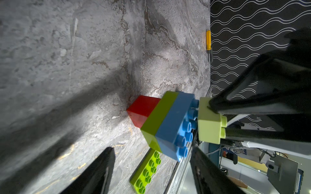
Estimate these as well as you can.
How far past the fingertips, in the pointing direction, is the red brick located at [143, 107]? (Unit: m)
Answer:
0.055m in the pointing direction.
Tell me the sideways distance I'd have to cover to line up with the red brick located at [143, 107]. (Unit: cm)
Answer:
1.3cm left.
